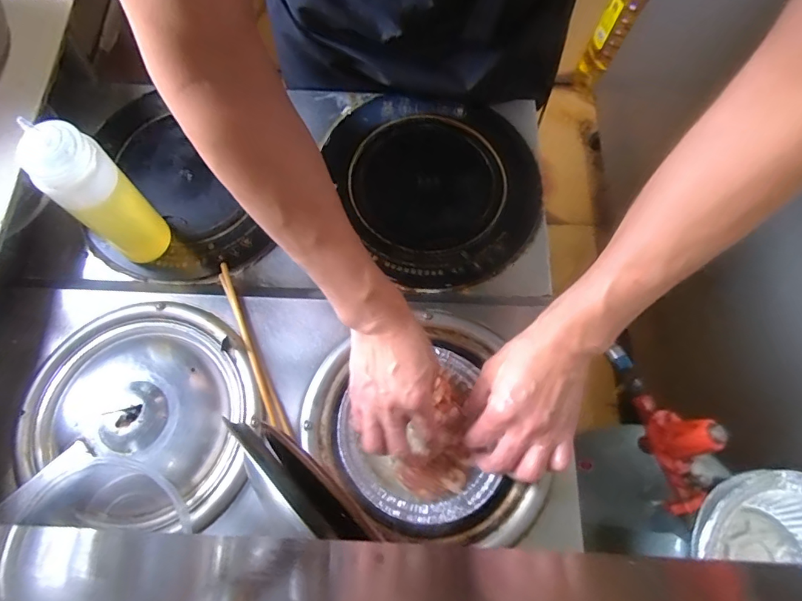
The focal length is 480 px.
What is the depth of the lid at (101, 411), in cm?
49.9
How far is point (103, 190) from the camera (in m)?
0.469
